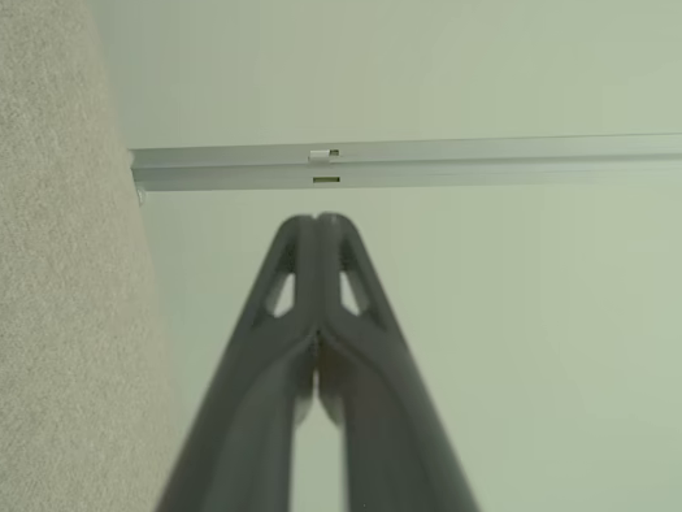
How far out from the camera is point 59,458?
0.289 m

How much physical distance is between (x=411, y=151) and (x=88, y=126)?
0.448 m

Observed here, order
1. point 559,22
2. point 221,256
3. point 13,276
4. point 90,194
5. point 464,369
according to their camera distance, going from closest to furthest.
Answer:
point 13,276 → point 90,194 → point 559,22 → point 221,256 → point 464,369

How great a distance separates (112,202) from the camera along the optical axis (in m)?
0.359

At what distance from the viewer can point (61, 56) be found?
29.3cm

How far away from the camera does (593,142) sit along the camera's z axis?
713mm

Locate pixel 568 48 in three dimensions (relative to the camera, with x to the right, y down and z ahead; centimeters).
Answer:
(23.0, -20.9, 64.5)

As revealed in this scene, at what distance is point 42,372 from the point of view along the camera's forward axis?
0.896ft

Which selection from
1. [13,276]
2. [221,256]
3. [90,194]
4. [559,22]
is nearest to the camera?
[13,276]

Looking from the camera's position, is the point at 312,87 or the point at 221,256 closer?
the point at 312,87

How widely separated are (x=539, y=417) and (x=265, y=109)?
2.107ft

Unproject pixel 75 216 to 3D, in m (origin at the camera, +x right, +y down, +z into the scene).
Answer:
(-0.130, -0.019, 0.305)

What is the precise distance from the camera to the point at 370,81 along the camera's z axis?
662mm

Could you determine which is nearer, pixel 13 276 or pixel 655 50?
pixel 13 276

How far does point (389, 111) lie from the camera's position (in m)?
0.684

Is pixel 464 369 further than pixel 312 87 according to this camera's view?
Yes

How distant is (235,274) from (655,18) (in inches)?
21.85

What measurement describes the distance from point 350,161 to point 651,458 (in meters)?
0.728

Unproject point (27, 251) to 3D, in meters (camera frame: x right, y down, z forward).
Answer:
(-0.131, -0.001, 0.260)

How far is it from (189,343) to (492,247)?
0.439 meters

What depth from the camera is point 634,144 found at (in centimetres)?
71.9

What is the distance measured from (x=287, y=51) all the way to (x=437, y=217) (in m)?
0.277

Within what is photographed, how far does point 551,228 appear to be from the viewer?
79.5cm
